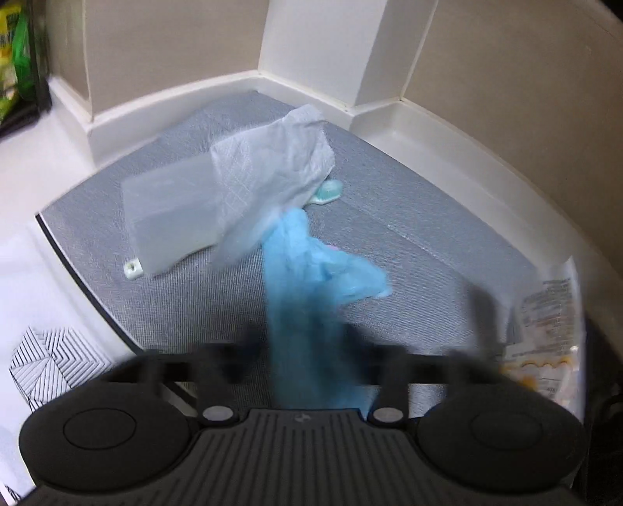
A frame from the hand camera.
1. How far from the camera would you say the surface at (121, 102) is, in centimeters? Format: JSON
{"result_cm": 21.7}
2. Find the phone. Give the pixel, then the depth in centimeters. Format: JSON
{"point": null, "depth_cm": null}
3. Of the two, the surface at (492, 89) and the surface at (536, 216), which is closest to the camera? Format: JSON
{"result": "surface at (492, 89)"}
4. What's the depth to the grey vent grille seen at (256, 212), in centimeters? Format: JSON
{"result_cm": null}
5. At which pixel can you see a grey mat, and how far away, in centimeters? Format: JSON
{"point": [428, 233], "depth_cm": 26.4}
